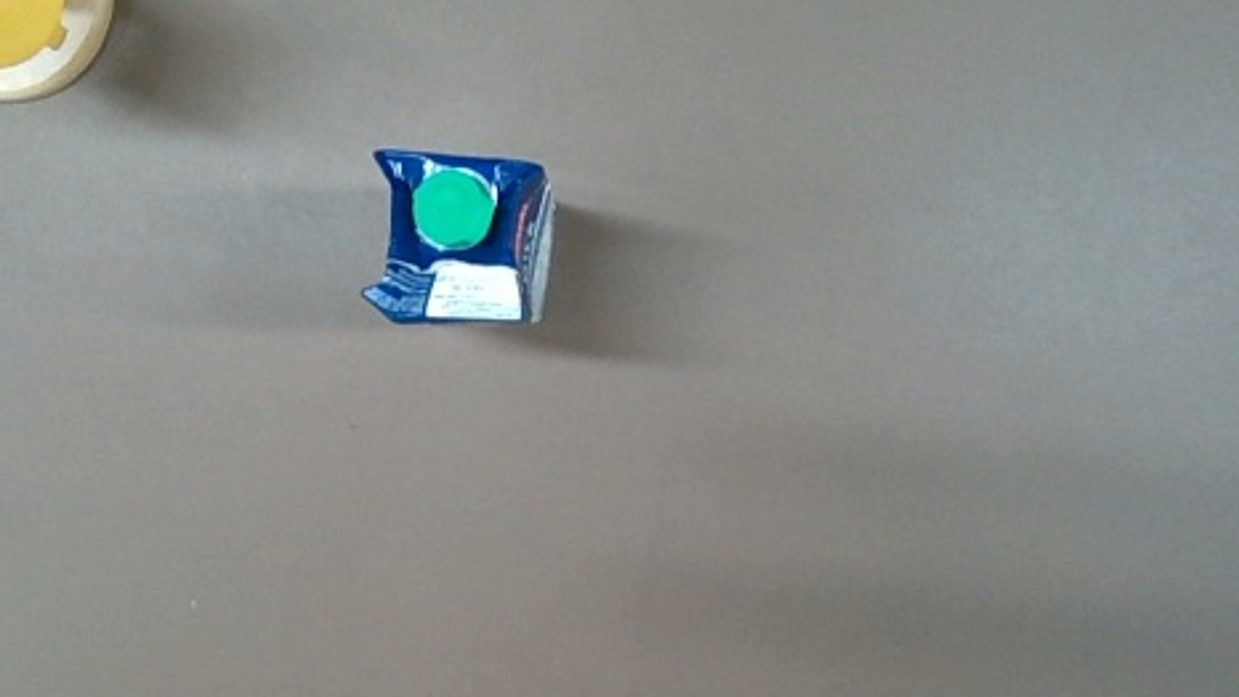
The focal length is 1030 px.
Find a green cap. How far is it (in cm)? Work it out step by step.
Position in the image: (450, 200)
Endpoints: (413, 208), (495, 208)
Size in the image = 495 - 413 = 82 px
Physical size ≈ 3.3 cm
Depth = focal length * physical size / size in the image = 1030 * 3.3 / 82 = 41.5 cm
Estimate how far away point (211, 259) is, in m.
0.623
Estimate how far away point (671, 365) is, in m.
0.620
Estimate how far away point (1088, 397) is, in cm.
61.1
